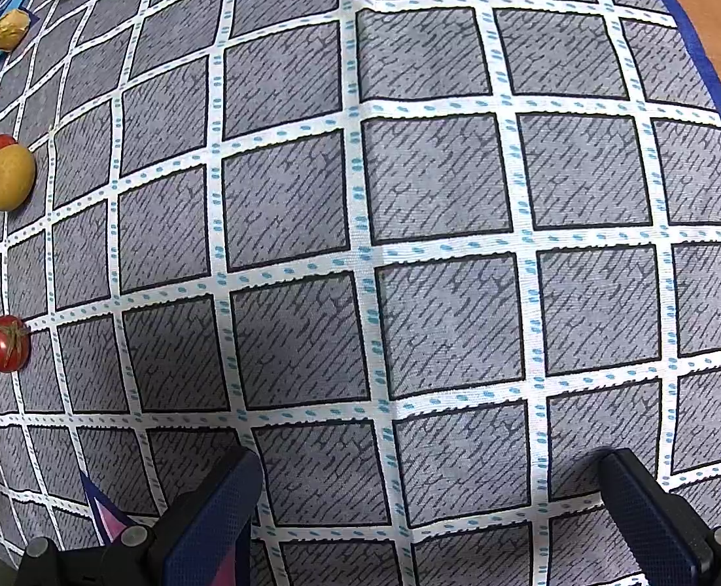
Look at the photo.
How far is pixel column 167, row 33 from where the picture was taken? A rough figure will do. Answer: The distance between the lens and pixel column 167, row 33 is 12 cm.
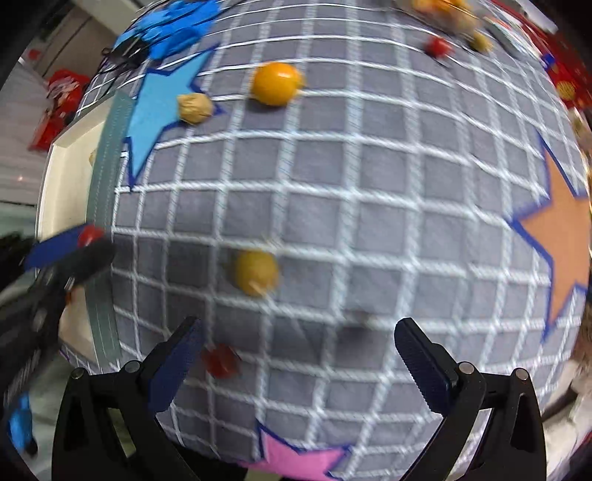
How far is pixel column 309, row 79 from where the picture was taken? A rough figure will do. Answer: The distance between the lens and pixel column 309, row 79 is 13 cm.
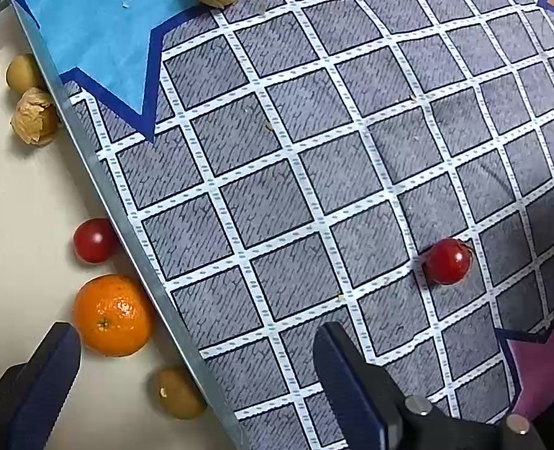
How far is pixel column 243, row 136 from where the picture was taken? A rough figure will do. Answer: The distance between the lens and pixel column 243, row 136 is 18 cm.
